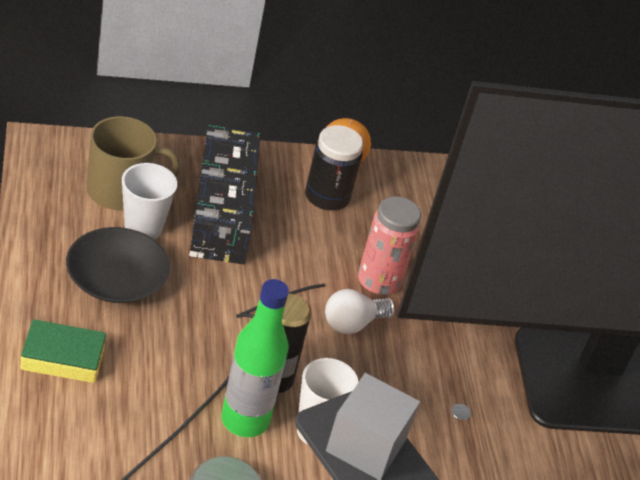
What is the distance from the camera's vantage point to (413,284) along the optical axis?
1.690 m

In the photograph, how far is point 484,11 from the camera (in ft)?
12.825

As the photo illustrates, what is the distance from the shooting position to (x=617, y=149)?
1553 mm

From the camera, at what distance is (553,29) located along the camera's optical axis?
153.83 inches

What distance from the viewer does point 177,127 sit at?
3321 millimetres

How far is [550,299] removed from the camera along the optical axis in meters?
1.723

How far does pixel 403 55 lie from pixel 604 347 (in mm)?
1989

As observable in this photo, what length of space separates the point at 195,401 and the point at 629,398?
1.870 ft

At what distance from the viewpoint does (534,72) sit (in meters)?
3.744

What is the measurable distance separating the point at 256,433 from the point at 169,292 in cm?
25.0

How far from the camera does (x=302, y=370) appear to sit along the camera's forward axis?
5.819 feet

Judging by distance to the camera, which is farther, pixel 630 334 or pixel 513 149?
pixel 630 334

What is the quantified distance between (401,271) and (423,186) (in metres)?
0.241

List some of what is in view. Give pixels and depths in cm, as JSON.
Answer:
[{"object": "bottle", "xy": [257, 365], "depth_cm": 159.0}, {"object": "box", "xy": [226, 195], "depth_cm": 188.2}]

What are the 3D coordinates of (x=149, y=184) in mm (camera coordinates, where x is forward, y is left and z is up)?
(1886, 230, 75)

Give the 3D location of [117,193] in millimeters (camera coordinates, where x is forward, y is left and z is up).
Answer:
(1896, 275, 63)

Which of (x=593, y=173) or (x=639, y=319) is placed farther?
(x=639, y=319)

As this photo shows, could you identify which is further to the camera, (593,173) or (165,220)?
(165,220)
